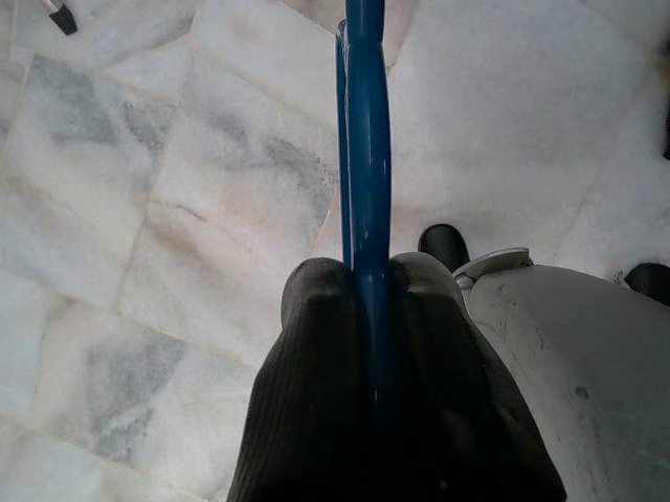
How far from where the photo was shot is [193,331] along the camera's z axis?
0.68 m

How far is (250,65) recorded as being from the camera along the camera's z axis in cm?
62.9

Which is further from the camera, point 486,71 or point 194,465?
point 194,465

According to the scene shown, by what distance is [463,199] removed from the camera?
60.3cm

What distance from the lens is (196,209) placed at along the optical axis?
66.1 centimetres

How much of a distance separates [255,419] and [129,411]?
0.77 meters

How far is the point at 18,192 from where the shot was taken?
0.70 m

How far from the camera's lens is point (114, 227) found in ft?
2.24

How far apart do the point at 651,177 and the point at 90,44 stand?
842 millimetres

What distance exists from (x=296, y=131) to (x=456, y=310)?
59.1 cm

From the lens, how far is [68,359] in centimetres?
71.8

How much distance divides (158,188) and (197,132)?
10.8 centimetres

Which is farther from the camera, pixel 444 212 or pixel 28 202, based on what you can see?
pixel 28 202

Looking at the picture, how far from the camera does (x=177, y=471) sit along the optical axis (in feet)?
2.33

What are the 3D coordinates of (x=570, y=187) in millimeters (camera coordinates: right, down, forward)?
(317, -89, 584)

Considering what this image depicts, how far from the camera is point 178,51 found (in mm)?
642

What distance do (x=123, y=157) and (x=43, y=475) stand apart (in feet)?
1.90

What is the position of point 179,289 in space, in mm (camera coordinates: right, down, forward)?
(-253, 58, 676)

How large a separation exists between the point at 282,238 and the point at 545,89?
424mm

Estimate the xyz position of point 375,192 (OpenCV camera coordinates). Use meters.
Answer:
(0.007, -0.012, 0.086)
